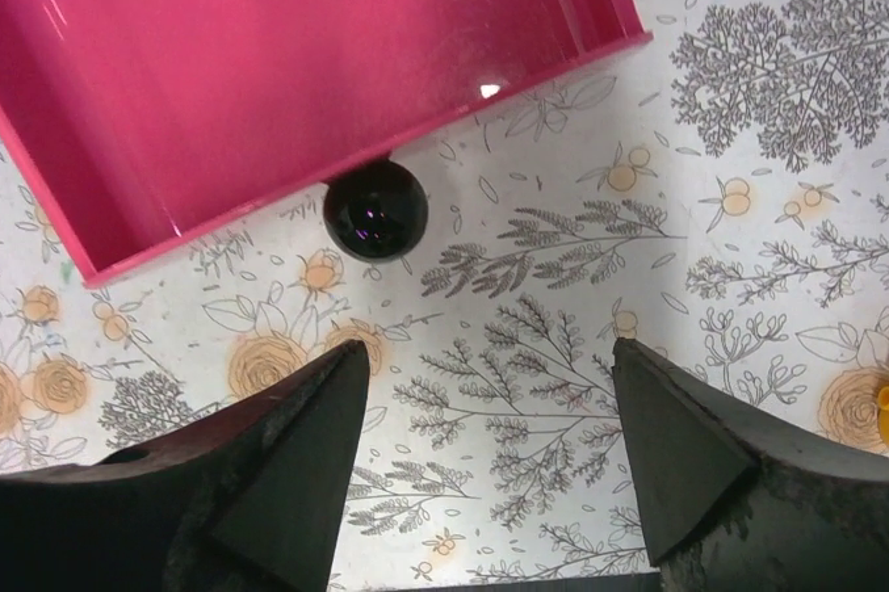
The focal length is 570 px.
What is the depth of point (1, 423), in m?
0.274
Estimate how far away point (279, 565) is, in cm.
8.9
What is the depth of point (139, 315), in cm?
26.1
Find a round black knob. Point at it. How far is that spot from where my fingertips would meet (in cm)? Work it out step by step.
Where the fingertips would meet: pixel (489, 353), depth ~ 14.9 cm
Round black knob: pixel (377, 210), depth ~ 15.9 cm
Ahead = object depth - fingertip depth = 15.9 - 14.9 = 1.0 cm
Right of the fingertips ~ -3.1 cm
Down from the fingertips ~ -3.9 cm
Straight-line distance = sqrt(ahead**2 + right**2 + down**2) = sqrt(1.0**2 + (-3.1)**2 + (-3.9)**2) = 5.1 cm
